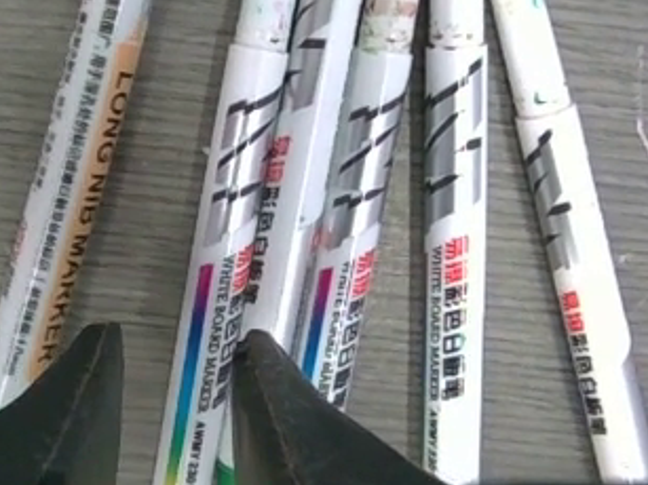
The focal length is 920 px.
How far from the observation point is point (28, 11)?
145 mm

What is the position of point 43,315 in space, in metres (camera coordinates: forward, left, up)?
(0.148, 0.047, -0.012)

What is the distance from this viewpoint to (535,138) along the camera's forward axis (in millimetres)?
160

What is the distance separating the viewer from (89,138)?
0.14m

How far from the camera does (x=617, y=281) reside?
177 millimetres

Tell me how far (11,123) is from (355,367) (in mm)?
77

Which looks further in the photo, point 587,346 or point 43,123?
point 587,346

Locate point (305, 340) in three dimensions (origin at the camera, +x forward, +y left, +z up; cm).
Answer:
(16.0, 0.4, -1.7)

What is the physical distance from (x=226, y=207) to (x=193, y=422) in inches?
1.54

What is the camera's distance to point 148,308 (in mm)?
162

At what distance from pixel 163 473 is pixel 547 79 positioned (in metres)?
0.10

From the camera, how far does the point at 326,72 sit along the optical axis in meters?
0.15

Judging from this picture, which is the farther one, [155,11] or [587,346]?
[587,346]

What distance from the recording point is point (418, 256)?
0.555 ft

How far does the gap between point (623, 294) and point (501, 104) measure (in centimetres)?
4.4

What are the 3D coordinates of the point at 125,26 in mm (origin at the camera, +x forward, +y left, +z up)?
(140, 31, 34)

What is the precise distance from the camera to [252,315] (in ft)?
0.52

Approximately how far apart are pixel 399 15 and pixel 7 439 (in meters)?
0.09

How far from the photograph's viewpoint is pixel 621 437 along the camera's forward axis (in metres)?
0.17

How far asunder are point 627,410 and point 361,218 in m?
0.06
